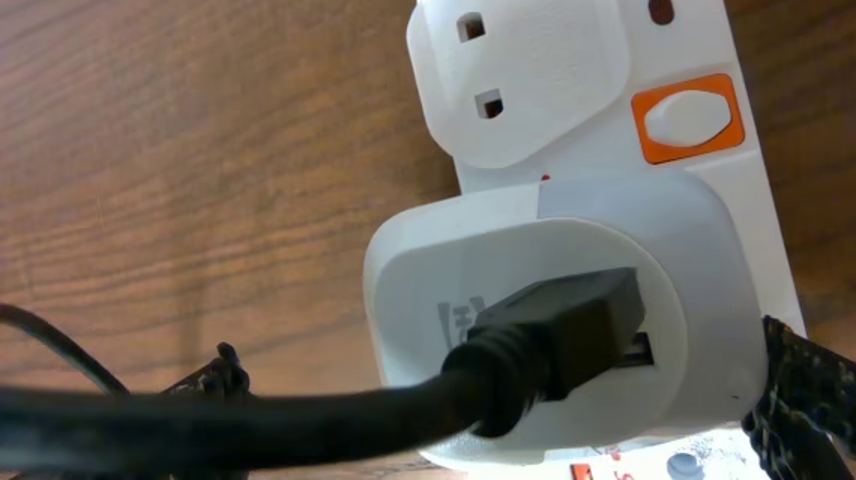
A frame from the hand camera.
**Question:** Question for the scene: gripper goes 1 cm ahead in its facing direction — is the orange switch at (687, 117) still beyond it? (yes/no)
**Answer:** yes

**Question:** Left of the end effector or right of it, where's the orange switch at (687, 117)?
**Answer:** right

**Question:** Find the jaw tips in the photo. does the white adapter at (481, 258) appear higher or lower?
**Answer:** higher

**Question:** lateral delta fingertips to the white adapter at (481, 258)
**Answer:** right: 0.1 cm

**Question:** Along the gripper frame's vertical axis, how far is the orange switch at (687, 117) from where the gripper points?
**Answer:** up: 4.7 cm

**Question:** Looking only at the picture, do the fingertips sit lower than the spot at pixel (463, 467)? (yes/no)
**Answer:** no

